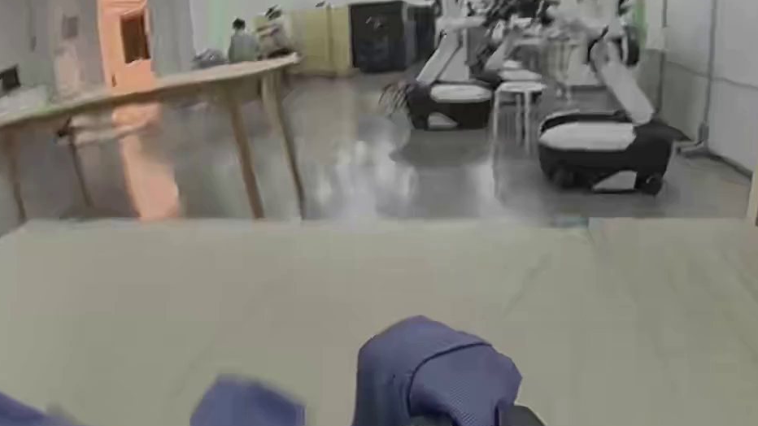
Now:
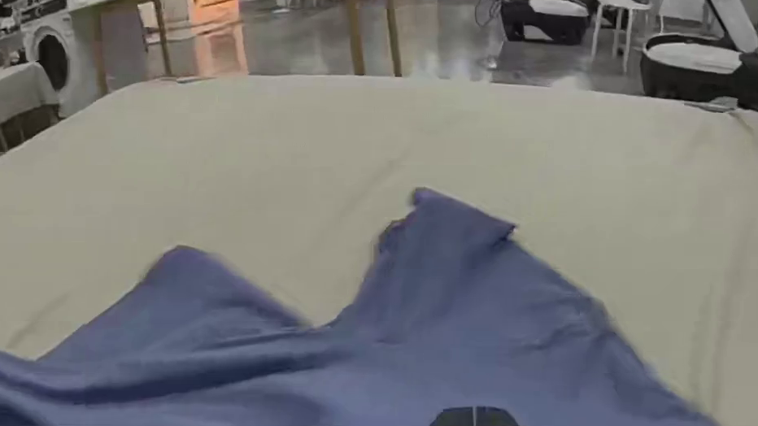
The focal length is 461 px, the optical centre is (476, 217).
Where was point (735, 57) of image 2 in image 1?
[629, 130]
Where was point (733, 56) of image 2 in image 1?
[627, 130]
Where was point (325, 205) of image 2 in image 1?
[157, 394]
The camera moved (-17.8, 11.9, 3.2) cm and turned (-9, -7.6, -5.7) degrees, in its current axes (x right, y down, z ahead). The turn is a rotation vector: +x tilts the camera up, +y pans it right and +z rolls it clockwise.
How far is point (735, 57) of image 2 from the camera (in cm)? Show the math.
In image 1: (629, 130)
Lens distortion: too large to triangulate
Depth by eye ≈ 199.4 cm
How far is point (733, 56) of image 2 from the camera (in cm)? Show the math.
In image 1: (627, 130)
Lens distortion: too large to triangulate
Depth by eye ≈ 200.6 cm
